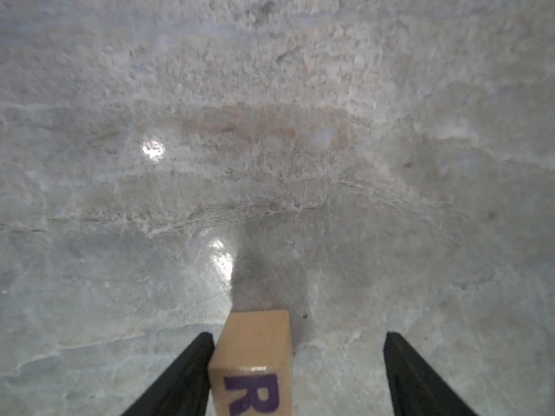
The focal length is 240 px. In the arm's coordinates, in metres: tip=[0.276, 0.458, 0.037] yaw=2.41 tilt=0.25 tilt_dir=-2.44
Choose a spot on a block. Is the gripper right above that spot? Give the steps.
Block: at (251, 360)
Where the gripper would land: (304, 314)
Gap right in the image: about -0.020 m
Gap up in the image: about 0.000 m
Image right, in the arm's axes = (cos(yaw), sin(yaw)) = (cos(2.41), sin(2.41)) = (-0.744, 0.668)
Image up, in the arm's axes = (-sin(yaw), cos(yaw)) = (-0.668, -0.744)
Move = gap right * image right + gap up * image up = -0.020 * (-0.744, 0.668) + 0.000 * (-0.668, -0.744) = (0.015, -0.013) m
Goal = tip + move = (0.276, 0.458) + (0.015, -0.013) = (0.291, 0.445) m
Distance to move = sqrt(0.015^2 + (-0.013)^2) = 0.01985 m
Lined up (within 0.02 m)? 0.01985 < 0.02, so yes
